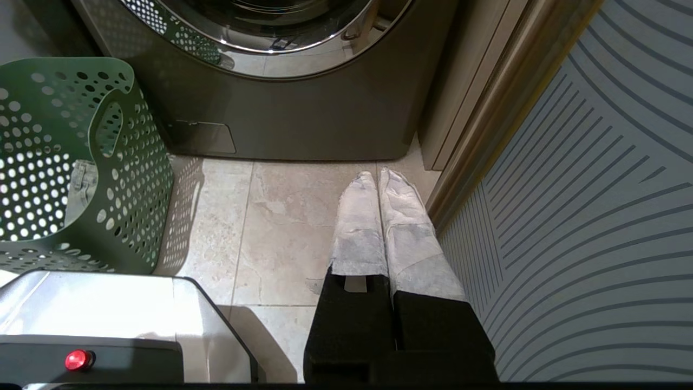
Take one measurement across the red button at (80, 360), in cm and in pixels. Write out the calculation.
Physical size: about 3.2 cm
Edge pixels: (65, 360), (92, 360)
Size in pixels = 92 - 65 = 27 px
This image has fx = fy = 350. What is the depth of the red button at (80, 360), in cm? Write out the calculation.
Distance from the camera = focal length * physical size / size in pixels = 350 * 3.2 / 27 = 41.5 cm
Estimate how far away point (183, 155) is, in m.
0.942
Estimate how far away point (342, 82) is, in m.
0.724
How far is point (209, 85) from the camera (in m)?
0.728
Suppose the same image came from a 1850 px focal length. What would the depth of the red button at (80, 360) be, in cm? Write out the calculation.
Distance from the camera = focal length * physical size / size in pixels = 1850 * 3.2 / 27 = 219.3 cm
